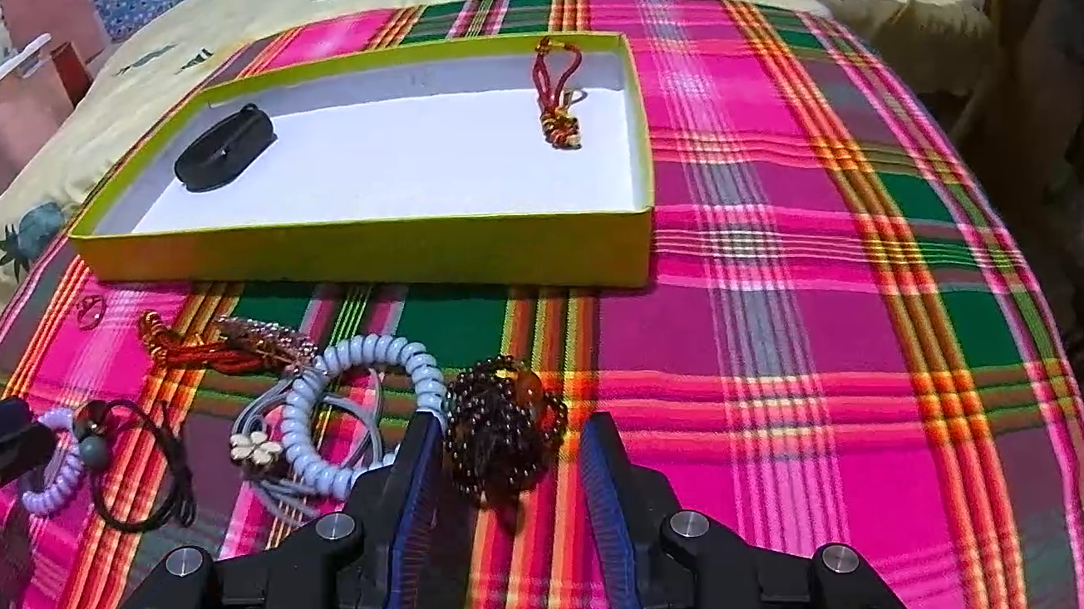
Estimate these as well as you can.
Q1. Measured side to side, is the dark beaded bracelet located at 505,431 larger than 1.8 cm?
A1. yes

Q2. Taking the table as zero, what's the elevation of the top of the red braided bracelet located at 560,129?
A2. 1.7 cm

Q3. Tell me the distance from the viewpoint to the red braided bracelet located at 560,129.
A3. 22.2 cm

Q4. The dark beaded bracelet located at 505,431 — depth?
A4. 12.7 cm

